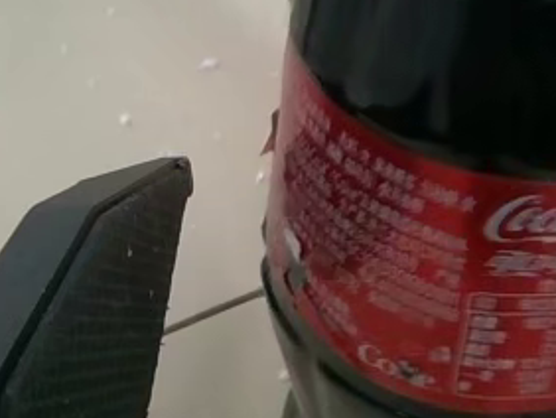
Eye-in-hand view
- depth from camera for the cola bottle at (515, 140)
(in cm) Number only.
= 6.5
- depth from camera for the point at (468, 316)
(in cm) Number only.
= 7.7
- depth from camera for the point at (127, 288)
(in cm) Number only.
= 8.5
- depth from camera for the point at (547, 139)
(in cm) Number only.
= 6.5
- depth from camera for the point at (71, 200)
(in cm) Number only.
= 8.4
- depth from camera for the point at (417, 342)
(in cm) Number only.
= 8.2
